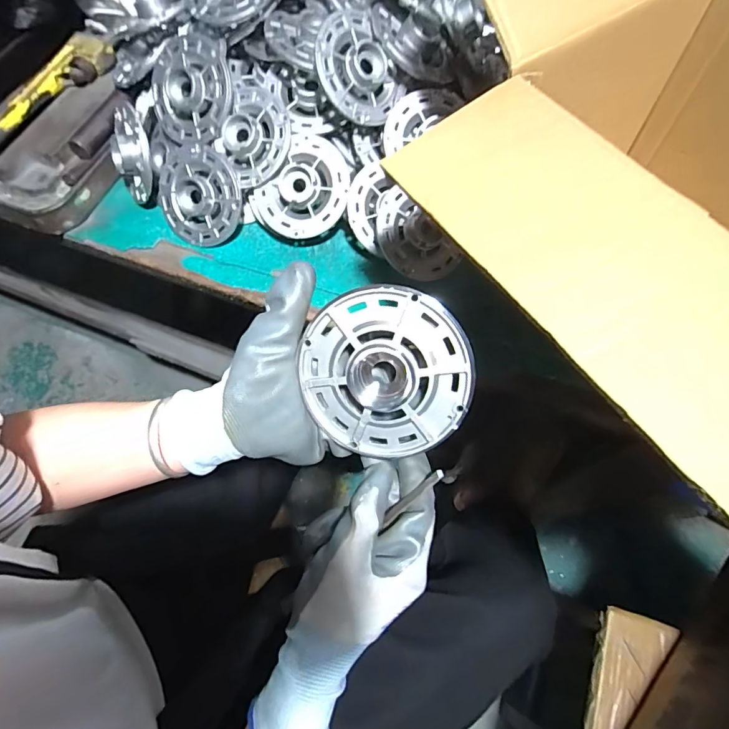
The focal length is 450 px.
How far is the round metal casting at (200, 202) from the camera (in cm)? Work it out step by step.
Endpoints: (200, 145), (200, 247)
True size ≈ 12.0 cm
Size in pixels = 247 - 145 = 102 px
Depth = focal length · true size / size in pixels = 450 · 12.0 / 102 = 52.9 cm
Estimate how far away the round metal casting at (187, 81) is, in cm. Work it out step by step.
Endpoints: (191, 33), (191, 143)
True size ≈ 12.5 cm
Size in pixels = 143 - 33 = 110 px
Depth = focal length · true size / size in pixels = 450 · 12.5 / 110 = 51.1 cm
